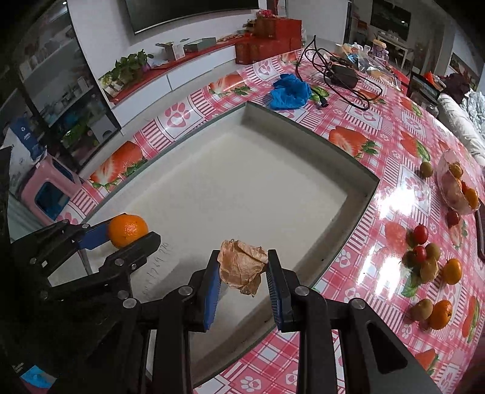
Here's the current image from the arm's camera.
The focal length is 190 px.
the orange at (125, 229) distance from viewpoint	0.121 meters
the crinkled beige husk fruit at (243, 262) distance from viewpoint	0.102 meters
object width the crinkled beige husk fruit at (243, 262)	0.026 meters
